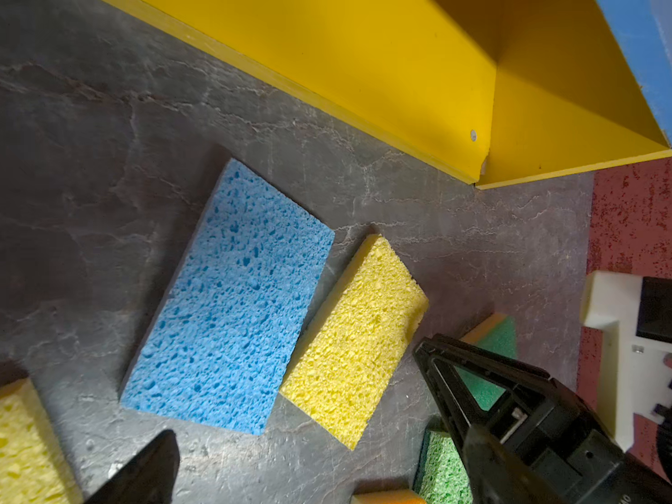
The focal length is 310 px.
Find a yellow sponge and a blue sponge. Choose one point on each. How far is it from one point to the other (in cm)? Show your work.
Yellow sponge: pixel (353, 339), depth ≈ 20.9 cm
Blue sponge: pixel (233, 302), depth ≈ 16.0 cm
Difference across the image ≈ 7.4 cm
Depth difference = 20.9 - 16.0 = 4.9 cm
Straight-line distance = √(difference across the image² + depth difference²) = √(7.4² + 4.9²) = 8.9 cm
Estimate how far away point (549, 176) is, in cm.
26.3
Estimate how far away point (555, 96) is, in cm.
25.6
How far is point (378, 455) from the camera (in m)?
0.245
